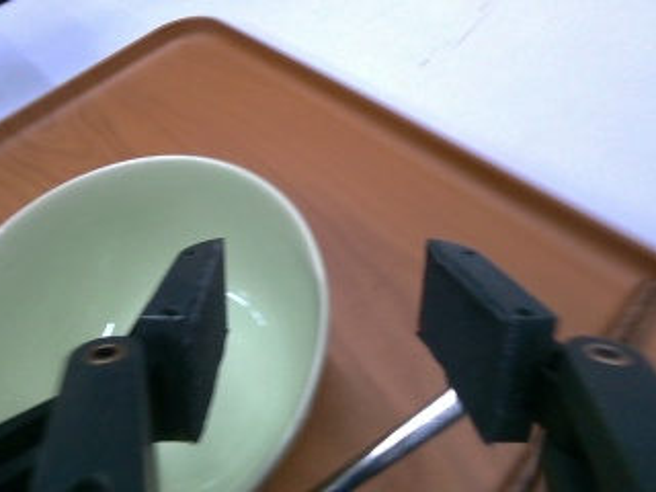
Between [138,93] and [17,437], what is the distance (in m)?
0.274

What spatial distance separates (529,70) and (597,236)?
4.74 inches

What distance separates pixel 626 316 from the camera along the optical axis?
0.172 meters

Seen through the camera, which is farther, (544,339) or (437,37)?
(437,37)

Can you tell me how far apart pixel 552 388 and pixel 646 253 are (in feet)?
0.450

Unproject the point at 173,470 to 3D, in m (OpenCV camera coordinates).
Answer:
(-0.055, 0.079, 0.152)

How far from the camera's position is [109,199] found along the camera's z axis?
0.521 ft

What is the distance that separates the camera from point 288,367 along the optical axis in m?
0.170

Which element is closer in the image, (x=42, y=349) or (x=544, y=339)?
(x=544, y=339)

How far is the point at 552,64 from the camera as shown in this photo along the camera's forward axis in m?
0.262

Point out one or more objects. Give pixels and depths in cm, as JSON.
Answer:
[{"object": "green bowl", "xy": [58, 308], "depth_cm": 16.1}]

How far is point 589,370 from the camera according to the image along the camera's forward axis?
0.067m

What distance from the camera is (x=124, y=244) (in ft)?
0.554

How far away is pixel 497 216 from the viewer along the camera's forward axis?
7.99 inches

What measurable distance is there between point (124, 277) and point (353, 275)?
9.5 cm

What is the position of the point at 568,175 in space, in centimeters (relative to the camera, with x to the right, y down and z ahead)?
(11.1, -3.3, 21.7)

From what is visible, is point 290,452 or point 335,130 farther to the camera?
point 335,130

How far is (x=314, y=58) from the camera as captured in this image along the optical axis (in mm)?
288
